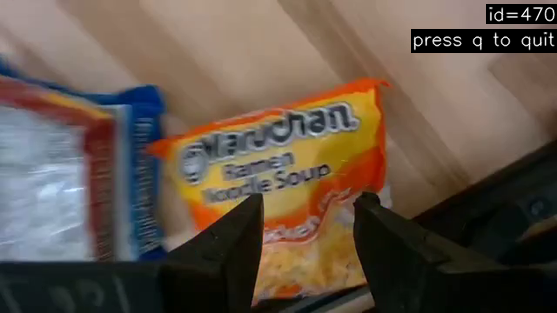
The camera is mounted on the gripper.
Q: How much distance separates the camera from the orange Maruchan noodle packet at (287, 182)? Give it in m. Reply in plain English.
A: 0.140 metres.
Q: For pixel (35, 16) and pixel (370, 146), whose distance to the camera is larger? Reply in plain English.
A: Pixel (35, 16) sits farther back.
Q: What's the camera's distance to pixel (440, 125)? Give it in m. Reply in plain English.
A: Roughly 0.157 metres.
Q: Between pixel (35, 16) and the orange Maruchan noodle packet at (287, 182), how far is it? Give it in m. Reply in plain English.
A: The distance is about 0.184 metres.
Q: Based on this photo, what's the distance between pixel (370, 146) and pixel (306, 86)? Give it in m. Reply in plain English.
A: ~0.052 metres
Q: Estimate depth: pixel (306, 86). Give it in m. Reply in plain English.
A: Around 0.161 metres.
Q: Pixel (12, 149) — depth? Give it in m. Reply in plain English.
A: Roughly 0.138 metres from the viewpoint.
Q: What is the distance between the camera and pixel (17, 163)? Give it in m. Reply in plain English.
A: 0.141 metres, roughly.
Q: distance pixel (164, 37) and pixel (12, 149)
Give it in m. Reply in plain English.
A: approx 0.095 metres
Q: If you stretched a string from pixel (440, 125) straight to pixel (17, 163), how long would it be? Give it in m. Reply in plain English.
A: Around 0.223 metres, point to point.
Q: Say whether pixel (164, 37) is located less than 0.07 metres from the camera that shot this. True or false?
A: False.
